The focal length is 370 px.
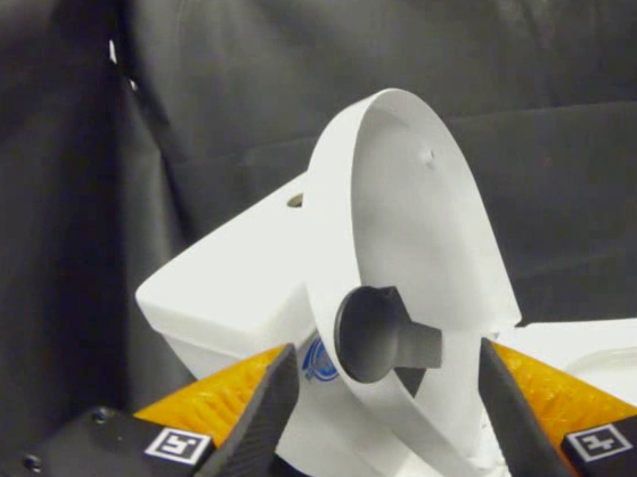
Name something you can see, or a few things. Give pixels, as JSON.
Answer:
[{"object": "white tank", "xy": [229, 285]}, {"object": "dark round knob", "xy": [375, 335]}, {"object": "white toilet lid", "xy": [407, 218]}]

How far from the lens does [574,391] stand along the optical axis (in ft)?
0.293

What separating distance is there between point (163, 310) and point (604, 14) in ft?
2.678

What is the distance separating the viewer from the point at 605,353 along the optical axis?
0.366 meters

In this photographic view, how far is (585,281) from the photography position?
673mm

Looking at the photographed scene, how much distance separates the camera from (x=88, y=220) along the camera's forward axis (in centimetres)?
47.8

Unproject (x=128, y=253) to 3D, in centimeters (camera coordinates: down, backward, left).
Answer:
(3.3, -55.5, 31.3)

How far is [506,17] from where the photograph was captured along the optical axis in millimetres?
463

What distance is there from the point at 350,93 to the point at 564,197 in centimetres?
46.2

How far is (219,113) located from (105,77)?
231mm

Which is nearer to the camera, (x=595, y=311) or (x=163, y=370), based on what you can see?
(x=163, y=370)

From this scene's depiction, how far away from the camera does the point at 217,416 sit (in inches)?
3.92

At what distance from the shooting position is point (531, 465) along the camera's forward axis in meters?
0.069

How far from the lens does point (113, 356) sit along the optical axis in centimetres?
47.7

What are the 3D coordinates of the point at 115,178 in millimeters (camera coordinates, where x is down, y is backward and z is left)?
(-102, -546, 341)

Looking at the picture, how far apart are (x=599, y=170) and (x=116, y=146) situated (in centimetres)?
88.7

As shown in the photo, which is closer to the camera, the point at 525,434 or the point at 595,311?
the point at 525,434

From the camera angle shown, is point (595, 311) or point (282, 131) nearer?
point (282, 131)
